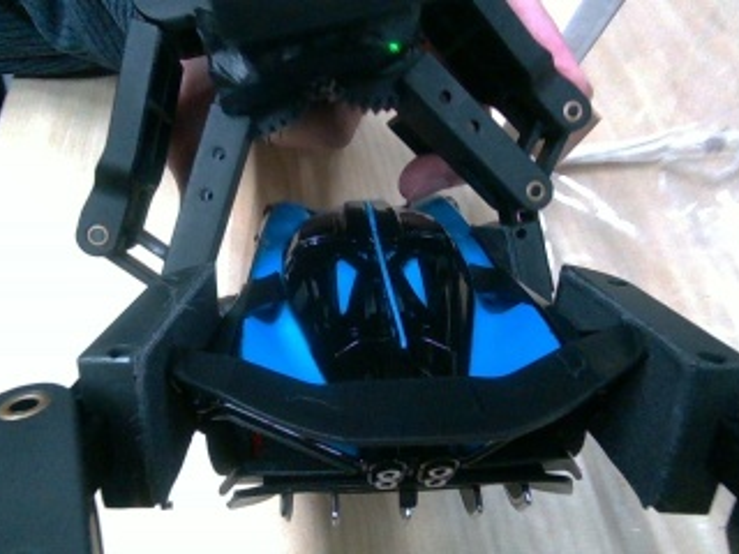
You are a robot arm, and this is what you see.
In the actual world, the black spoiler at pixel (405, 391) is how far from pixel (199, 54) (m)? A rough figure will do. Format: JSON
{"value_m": 0.10}
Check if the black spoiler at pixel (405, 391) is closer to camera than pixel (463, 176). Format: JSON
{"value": true}
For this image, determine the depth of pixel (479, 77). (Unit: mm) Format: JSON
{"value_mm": 137}
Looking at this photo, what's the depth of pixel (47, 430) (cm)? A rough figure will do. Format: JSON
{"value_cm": 6}
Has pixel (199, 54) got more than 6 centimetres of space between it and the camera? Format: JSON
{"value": true}
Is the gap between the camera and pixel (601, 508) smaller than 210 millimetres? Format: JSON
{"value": true}
